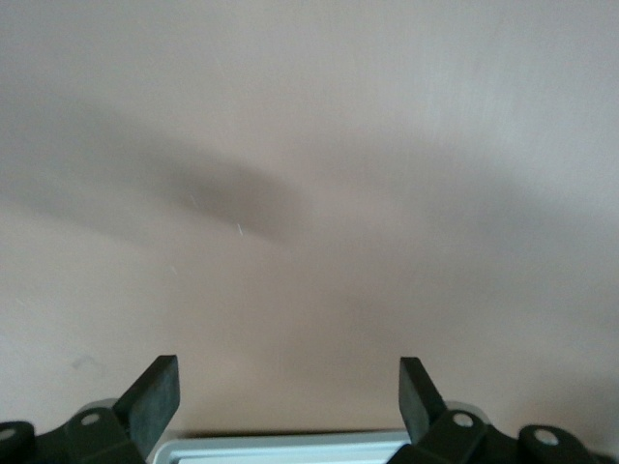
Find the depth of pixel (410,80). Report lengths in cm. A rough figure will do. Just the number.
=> 22
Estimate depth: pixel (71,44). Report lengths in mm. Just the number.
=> 202
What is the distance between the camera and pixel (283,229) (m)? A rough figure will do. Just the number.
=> 0.26
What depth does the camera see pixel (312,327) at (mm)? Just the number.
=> 300
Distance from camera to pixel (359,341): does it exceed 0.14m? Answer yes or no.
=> Yes.
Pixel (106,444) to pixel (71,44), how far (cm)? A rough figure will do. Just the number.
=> 21
